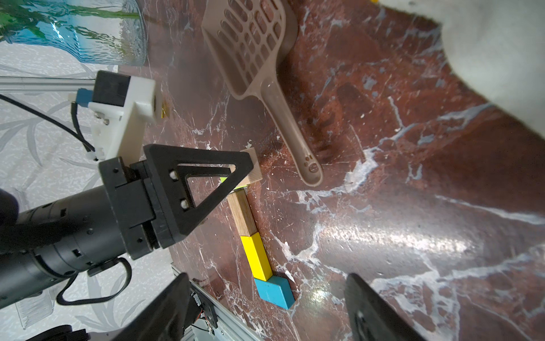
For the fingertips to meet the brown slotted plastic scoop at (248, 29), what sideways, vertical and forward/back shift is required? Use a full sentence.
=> The arm brings its fingertips to the brown slotted plastic scoop at (248, 29) by translating the gripper 19mm left, 121mm up and 165mm forward.
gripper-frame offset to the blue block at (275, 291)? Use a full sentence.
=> I can touch the blue block at (275, 291) with my fingertips by moving 10mm right, 153mm down and 94mm forward.
